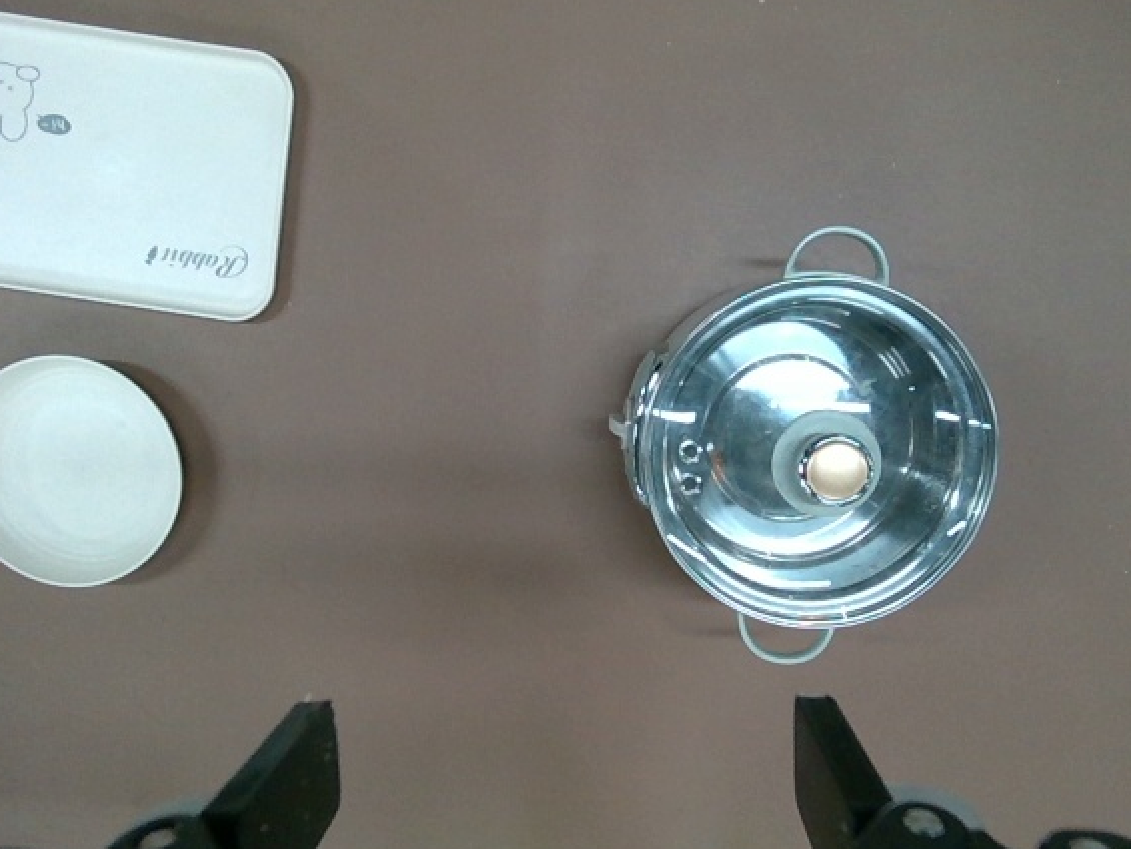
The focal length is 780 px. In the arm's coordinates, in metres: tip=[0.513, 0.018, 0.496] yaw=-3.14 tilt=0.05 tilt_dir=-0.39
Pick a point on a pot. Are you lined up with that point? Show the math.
Pot: pixel (821, 471)
Where the gripper would land: (624, 456)
Offset right in the image ≈ 0.125 m
Offset up in the image ≈ 0.003 m
Image right, in the arm's axes = (cos(yaw), sin(yaw)) = (cos(-3.14), sin(-3.14)) = (-1.000, -0.002)
Image up, in the arm's axes = (-sin(yaw), cos(yaw)) = (0.002, -1.000)
Move = offset right * image right + offset up * image up = 0.125 * (-1.000, -0.002) + 0.003 * (0.002, -1.000) = (-0.125, -0.003) m
Target = tip + move = (0.513, 0.018) + (-0.125, -0.003) = (0.388, 0.015) m
Distance to move = sqrt((-0.125)^2 + (-0.003)^2) = 0.125 m
Lined up (within 0.02 m)? 0.125 >= 0.02, so no
